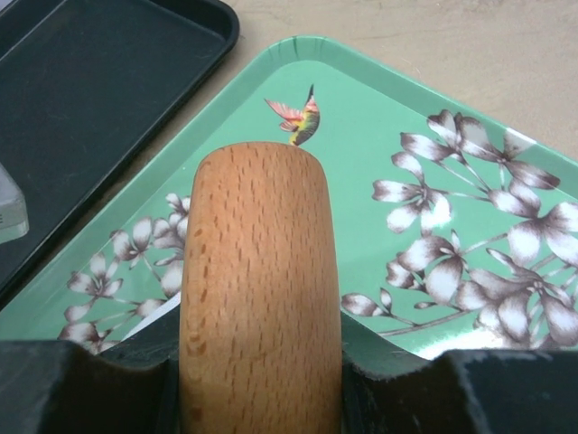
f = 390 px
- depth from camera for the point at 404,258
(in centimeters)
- 25.1 cm
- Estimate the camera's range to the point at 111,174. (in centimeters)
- 28.8 cm
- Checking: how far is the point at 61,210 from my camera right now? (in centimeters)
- 30.0 cm
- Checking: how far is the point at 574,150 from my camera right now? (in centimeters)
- 26.9 cm
